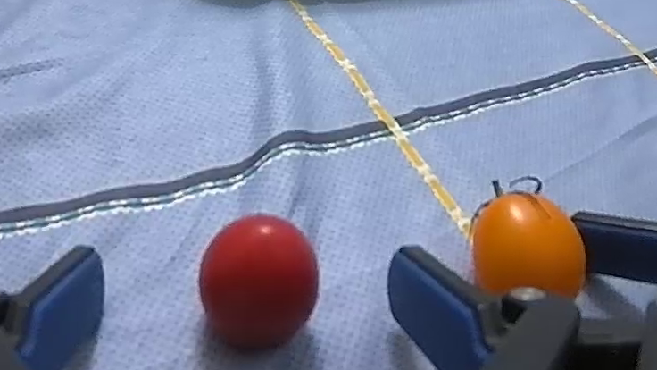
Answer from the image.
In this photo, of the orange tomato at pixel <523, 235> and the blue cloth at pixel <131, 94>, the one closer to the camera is the orange tomato.
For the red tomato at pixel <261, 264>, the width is 2.6 centimetres.
